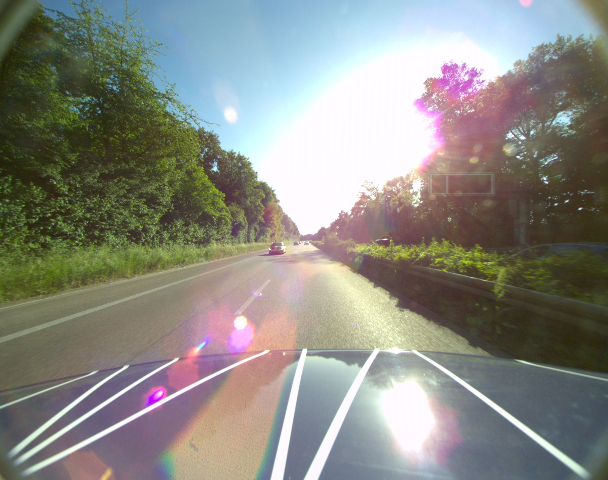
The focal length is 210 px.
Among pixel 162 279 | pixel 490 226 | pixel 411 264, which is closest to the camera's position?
pixel 411 264

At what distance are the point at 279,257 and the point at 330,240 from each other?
31.7 ft

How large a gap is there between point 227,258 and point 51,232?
1264 cm

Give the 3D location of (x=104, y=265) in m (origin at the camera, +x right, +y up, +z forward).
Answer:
(-8.97, -1.01, 9.52)

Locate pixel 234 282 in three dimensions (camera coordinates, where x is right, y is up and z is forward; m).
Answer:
(-2.98, -1.67, 8.97)

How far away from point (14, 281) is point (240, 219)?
90.4ft

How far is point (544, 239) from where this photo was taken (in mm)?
19100

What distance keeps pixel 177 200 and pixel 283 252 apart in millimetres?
12111

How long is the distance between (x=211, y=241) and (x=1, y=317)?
20.5 metres

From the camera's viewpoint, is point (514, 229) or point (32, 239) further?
point (514, 229)

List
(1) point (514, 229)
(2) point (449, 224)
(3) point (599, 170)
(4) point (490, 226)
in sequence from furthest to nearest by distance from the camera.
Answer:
(2) point (449, 224) > (4) point (490, 226) > (1) point (514, 229) > (3) point (599, 170)

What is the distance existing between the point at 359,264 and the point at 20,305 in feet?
39.8

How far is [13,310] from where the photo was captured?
5.91 meters

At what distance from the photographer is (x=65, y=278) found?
7.32 meters

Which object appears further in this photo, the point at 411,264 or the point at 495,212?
the point at 495,212

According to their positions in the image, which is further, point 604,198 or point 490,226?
point 490,226

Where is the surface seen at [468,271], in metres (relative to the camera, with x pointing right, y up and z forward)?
(3.41, -0.61, 4.45)

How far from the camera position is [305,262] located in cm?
1613

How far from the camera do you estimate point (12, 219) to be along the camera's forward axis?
8.71 meters

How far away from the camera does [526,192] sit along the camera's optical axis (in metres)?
18.5

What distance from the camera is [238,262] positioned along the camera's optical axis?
17149 mm

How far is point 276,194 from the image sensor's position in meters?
60.9

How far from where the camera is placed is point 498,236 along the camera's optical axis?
22.5m
